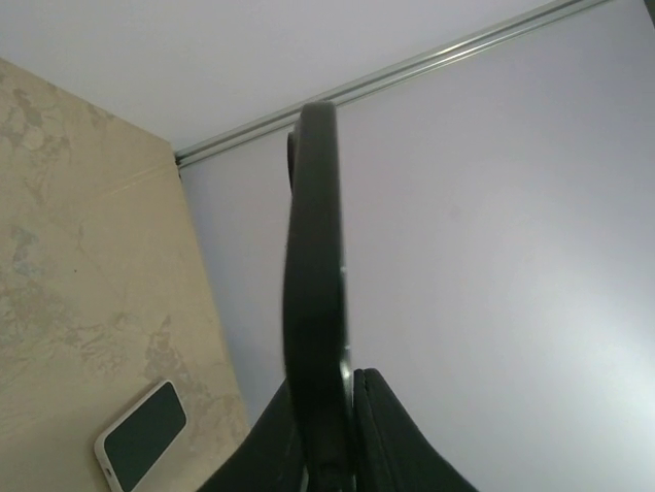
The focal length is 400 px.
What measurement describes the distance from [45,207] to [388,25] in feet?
1.862

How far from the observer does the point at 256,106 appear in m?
0.787

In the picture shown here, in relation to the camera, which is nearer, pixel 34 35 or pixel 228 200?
pixel 34 35

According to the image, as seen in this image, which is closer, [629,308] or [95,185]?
[95,185]

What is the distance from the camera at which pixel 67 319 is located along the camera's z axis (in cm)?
45.3

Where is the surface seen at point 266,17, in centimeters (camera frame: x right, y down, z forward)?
(-8.4, -31.4, 55.0)

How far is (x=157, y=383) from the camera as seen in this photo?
0.562 metres

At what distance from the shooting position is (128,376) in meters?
0.513

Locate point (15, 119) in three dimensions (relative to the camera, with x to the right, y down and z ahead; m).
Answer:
(-0.368, -0.150, 0.472)

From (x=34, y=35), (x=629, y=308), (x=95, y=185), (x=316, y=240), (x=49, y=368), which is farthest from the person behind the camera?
(x=629, y=308)

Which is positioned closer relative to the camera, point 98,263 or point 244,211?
point 98,263

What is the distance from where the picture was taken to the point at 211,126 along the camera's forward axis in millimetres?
813

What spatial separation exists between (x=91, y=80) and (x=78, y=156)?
4.40 inches

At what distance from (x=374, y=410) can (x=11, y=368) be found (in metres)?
0.444

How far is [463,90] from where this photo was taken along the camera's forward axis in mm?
784

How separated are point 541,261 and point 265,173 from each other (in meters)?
0.573

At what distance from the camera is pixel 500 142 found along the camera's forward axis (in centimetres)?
77.0

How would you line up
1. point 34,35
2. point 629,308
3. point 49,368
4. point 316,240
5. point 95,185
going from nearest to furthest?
point 316,240
point 49,368
point 34,35
point 95,185
point 629,308

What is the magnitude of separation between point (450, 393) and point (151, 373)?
0.540m

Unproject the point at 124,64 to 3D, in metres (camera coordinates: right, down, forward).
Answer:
(-0.284, -0.253, 0.558)

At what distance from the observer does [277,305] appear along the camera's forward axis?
843 mm

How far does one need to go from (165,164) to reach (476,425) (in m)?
0.781

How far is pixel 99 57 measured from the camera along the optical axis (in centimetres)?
52.9
